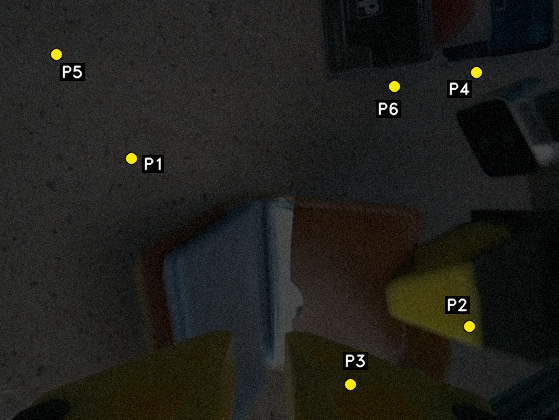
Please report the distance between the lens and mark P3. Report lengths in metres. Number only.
0.071
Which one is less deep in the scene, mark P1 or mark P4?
mark P1
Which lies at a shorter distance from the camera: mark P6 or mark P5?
mark P5
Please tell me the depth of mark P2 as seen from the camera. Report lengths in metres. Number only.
0.192
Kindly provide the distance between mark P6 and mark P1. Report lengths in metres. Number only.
0.203
